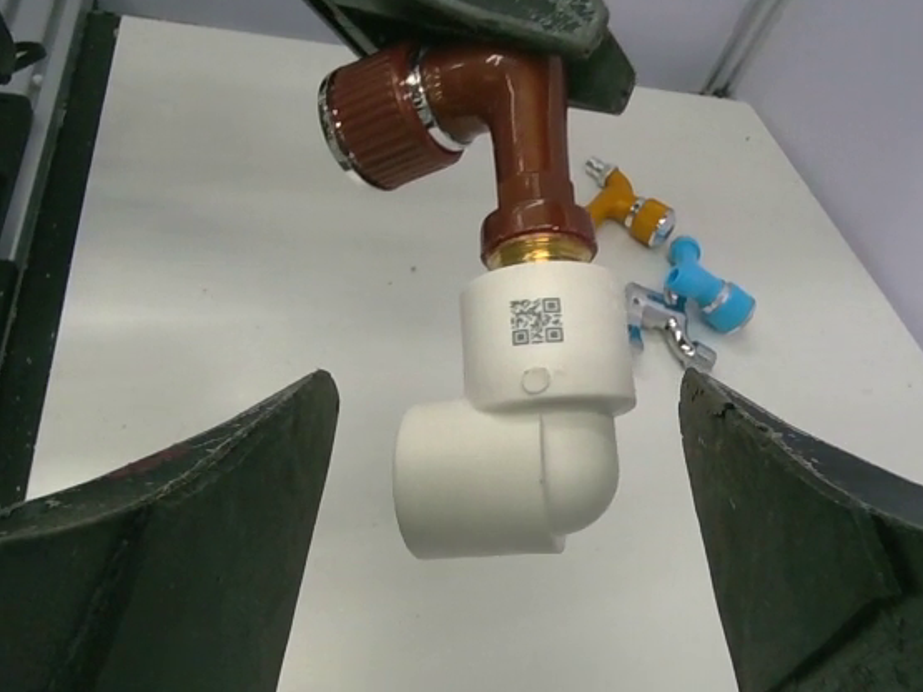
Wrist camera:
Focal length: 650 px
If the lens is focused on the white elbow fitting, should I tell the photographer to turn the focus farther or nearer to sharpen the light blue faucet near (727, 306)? farther
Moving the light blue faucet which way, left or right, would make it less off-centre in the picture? left
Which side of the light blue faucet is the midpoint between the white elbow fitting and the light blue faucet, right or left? left
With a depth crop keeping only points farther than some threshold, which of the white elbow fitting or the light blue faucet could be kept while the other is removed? the light blue faucet
